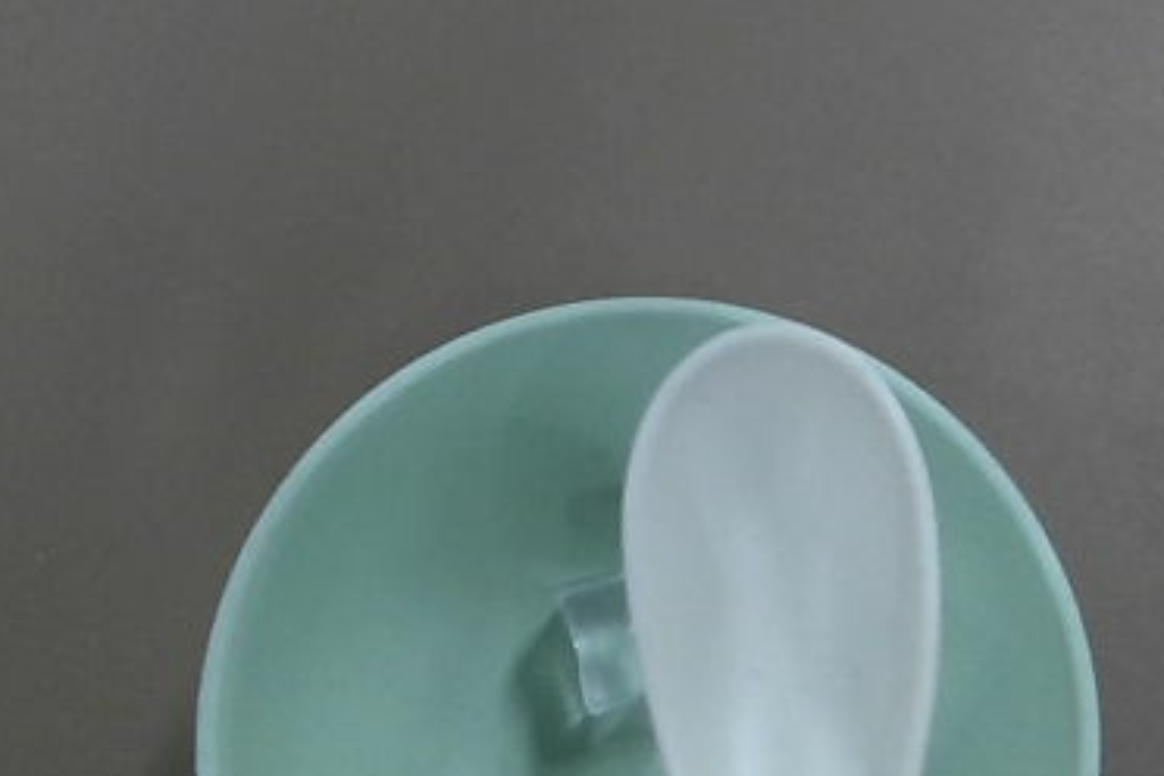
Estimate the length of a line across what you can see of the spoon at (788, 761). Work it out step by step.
Physical size ≈ 3.2 cm
Edges: (666, 767), (925, 755)
Size in the image = √((925 − 666)² + (767 − 755)²) = 259 px
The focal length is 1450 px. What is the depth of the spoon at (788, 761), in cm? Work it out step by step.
Depth = focal length × physical size / size in the image = 1450 × 3.2 / 259 = 17.9 cm
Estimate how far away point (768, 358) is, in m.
0.200
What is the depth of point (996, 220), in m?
0.312
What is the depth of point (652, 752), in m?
0.268
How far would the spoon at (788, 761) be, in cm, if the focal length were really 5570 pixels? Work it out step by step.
Depth = focal length × physical size / size in the image = 5570 × 3.2 / 259 = 68.8 cm
